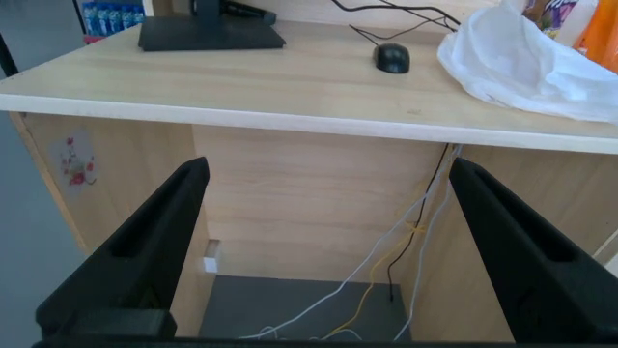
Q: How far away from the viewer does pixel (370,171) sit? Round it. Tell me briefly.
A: Somewhere near 92 cm.
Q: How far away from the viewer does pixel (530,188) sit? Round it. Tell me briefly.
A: Somewhere near 60 cm.
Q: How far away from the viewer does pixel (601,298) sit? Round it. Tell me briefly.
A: Somewhere near 7 cm.
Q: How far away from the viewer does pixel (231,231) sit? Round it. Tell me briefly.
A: Somewhere near 110 cm.
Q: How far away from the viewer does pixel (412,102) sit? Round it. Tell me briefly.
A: Somewhere near 38 cm.
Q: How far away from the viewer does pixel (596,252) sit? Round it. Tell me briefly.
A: Somewhere near 47 cm.
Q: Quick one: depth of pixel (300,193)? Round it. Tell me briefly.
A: Estimated at 98 cm.
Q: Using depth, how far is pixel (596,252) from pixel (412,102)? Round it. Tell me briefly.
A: Somewhere around 38 cm.
